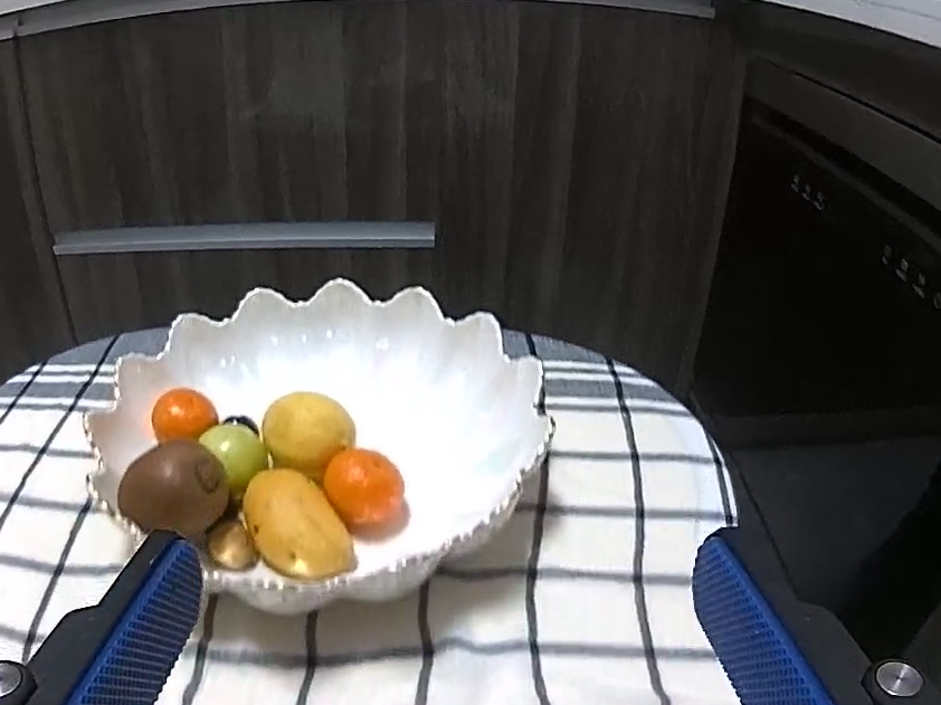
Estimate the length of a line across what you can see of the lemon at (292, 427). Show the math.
Physical span ≈ 5.8 cm
Opposite edges: (262, 417), (349, 447)
Span in the image = sqrt((349 - 262)^2 + (447 - 417)^2) = 92 px
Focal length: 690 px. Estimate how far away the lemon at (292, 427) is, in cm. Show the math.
Distance = focal length * physical span / span in the image = 690 * 5.8 / 92 = 43.5 cm
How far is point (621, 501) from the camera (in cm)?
43.2
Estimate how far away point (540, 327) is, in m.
1.032
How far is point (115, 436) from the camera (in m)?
0.396
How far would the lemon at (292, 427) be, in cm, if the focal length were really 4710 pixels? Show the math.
Distance = focal length * physical span / span in the image = 4710 * 5.8 / 92 = 296.9 cm
